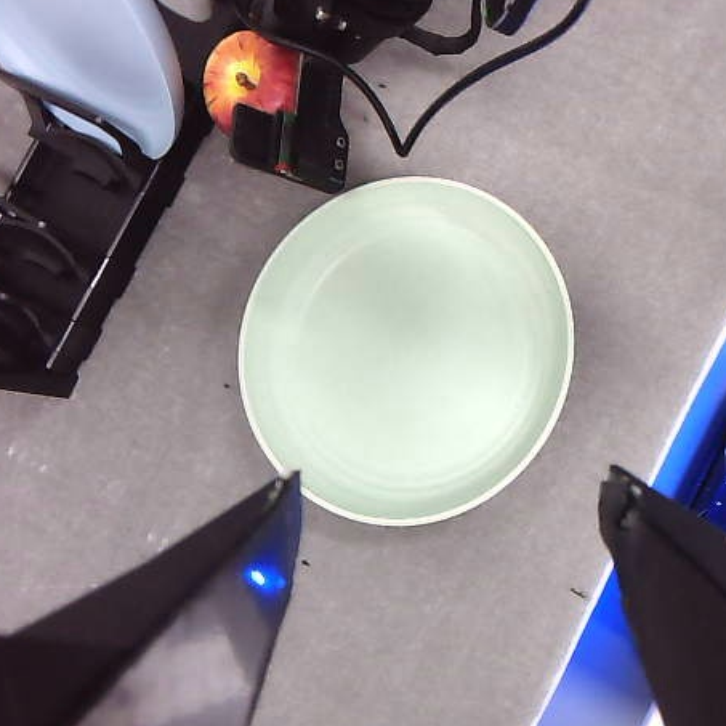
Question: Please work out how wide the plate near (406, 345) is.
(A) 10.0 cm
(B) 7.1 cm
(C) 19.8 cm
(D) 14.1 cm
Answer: (C) 19.8 cm

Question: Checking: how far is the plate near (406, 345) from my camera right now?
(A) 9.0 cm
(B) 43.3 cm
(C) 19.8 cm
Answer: (B) 43.3 cm

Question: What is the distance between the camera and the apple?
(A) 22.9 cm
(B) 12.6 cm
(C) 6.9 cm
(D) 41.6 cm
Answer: (D) 41.6 cm

